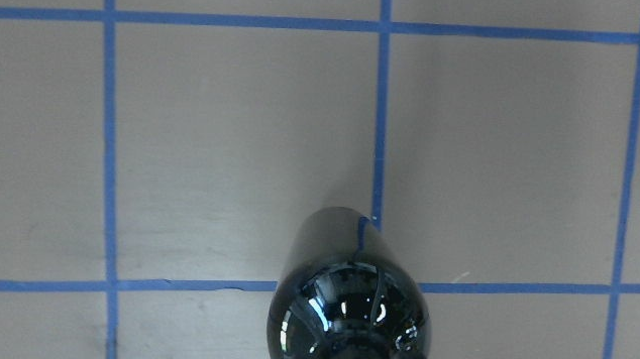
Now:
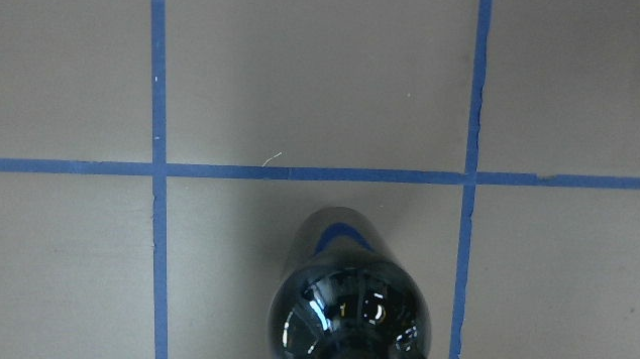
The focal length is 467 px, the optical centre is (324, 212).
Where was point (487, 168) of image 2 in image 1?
[629, 281]
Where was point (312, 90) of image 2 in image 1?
[493, 223]
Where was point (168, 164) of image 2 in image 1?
hidden
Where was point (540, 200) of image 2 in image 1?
out of view
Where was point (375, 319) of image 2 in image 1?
moved
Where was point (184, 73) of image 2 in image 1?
[395, 213]
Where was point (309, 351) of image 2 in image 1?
moved
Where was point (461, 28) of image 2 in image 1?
[609, 173]
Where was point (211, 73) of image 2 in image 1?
[416, 212]
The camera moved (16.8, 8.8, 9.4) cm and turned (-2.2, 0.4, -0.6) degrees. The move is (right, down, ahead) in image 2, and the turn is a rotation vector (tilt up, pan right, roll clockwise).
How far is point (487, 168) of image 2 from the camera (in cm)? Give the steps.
Same point in image 1: (629, 281)
Lens distortion: small
Without the rotation = (629, 281) rotated by (2.2, -0.4, 0.6) degrees = (622, 266)
Disparity in x = 622 - 487 = 135 px
Pixels from centre = 622 - 324 = 298 px
Depth = (focal length * move right - pixels from centre * move ahead) / disparity = (467 * 16.8 - 298 * 9.4) / 135 = (7845.6 - 2801.2) / 135 = 5044.4 / 135 = 37.4 cm
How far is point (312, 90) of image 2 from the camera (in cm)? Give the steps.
Same point in image 1: (493, 223)
Lens distortion: small
Without the rotation = (493, 223) rotated by (2.2, -0.4, 0.6) degrees = (489, 207)
Disparity in x = 489 - 312 = 177 px
Pixels from centre = 489 - 324 = 165 px
Depth = (focal length * move right - pixels from centre * move ahead) / disparity = (467 * 16.8 - 165 * 9.4) / 177 = (7845.6 - 1551) / 177 = 6294.6 / 177 = 35.6 cm
